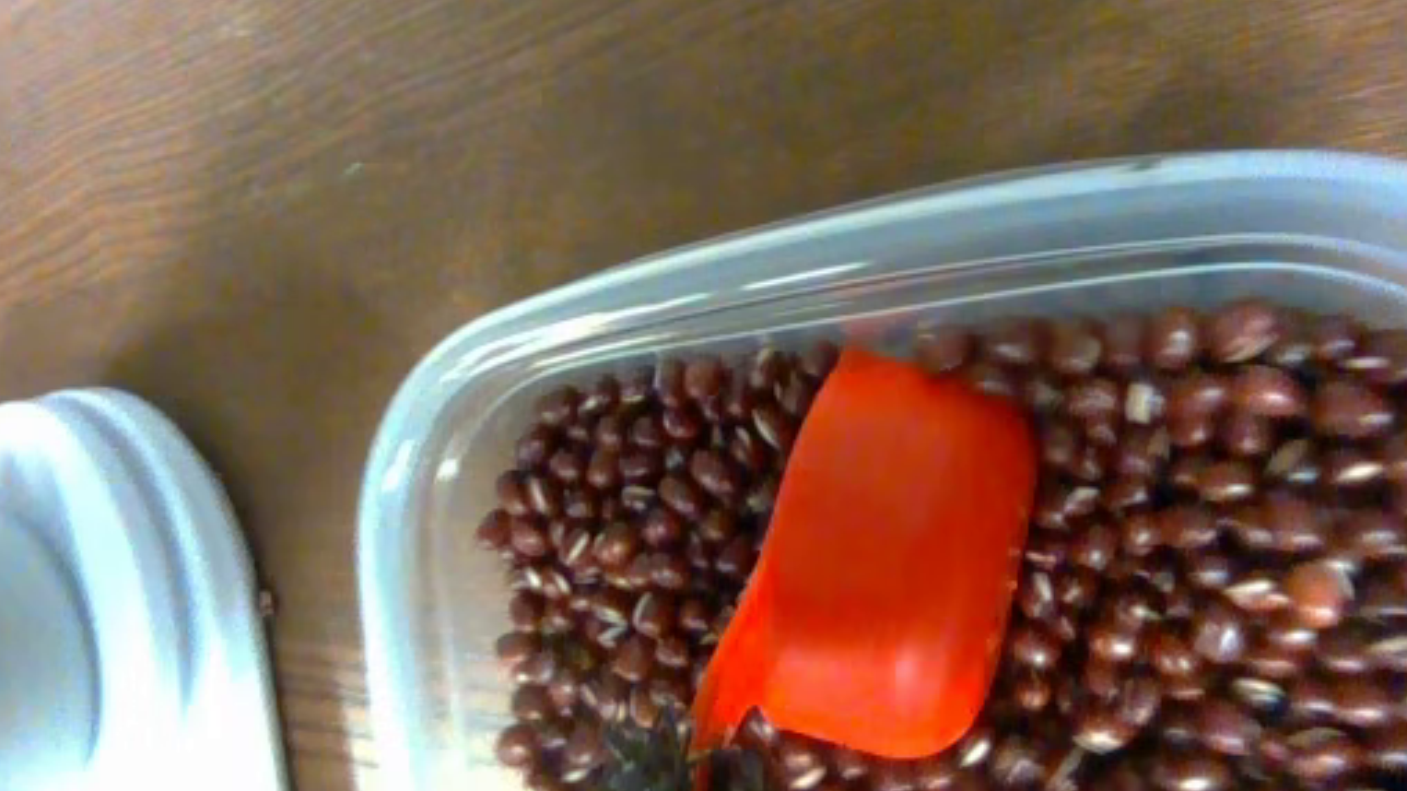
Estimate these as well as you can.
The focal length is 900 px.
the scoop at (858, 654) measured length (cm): 4.7
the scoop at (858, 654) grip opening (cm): 3.1
